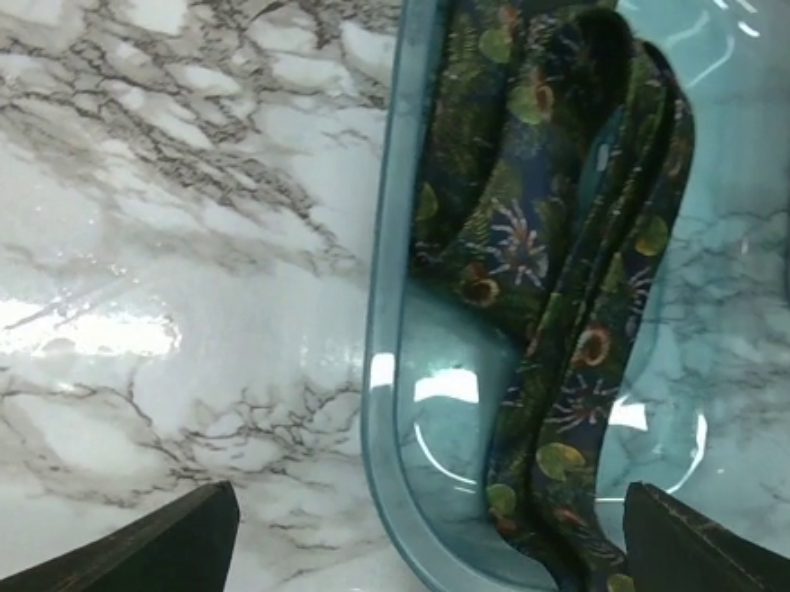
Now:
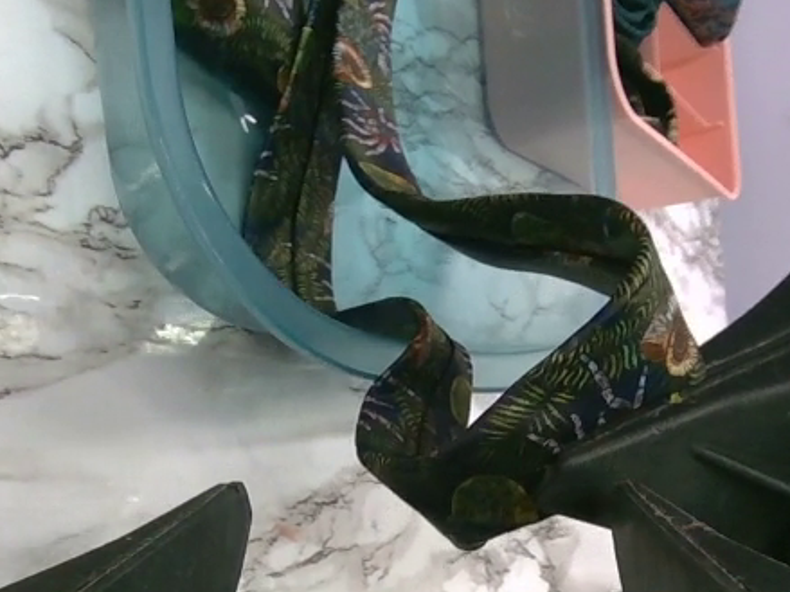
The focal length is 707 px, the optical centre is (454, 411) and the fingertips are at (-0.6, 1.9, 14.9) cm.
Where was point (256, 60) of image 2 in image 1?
[507, 320]
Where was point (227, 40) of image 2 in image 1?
[484, 309]
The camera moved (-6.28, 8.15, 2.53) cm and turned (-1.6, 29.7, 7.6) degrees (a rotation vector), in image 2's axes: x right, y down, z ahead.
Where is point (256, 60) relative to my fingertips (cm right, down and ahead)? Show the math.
In image 1: (507, 320)
Lens distortion: small
Corrected for the turn = (507, 320) rotated by (1.6, -29.7, -7.6) degrees = (102, 308)
Parallax in y = 308 - 60 = 248 px
Pixels from centre = 308 - 411 = -103 px
Depth = (focal length * move down - pixels from centre * move ahead) / parallax = (707 * 8.15 - (-103) * 2.53) / 248 = (5762.05 - (-260.59)) / 248 = 6022.64 / 248 = 24.3 cm
Right of the camera: about -6.9 cm
Down from the camera: about -12.2 cm
Offset = (right, down, depth) - fingertips = (-6.9, -12.2, 24.3) - (-0.6, 1.9, 14.9) = (-6.3, -14.1, 9.4) cm
Would the fingertips close on that exact spot? no
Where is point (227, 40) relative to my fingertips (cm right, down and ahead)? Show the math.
In image 1: (484, 309)
Lens distortion: small
Corrected for the turn = (484, 309) rotated by (1.6, -29.7, -7.6) degrees = (72, 297)
Parallax in y = 297 - 40 = 257 px
Pixels from centre = 297 - 411 = -114 px
Depth = (focal length * move down - pixels from centre * move ahead) / parallax = (707 * 8.15 - (-114) * 2.53) / 257 = (5762.05 - (-288.42)) / 257 = 6050.47 / 257 = 23.5 cm
Right of the camera: about -7.6 cm
Down from the camera: about -12.5 cm
Offset = (right, down, depth) - fingertips = (-7.6, -12.5, 23.5) - (-0.6, 1.9, 14.9) = (-7.0, -14.4, 8.6) cm
Would the fingertips close on that exact spot? no
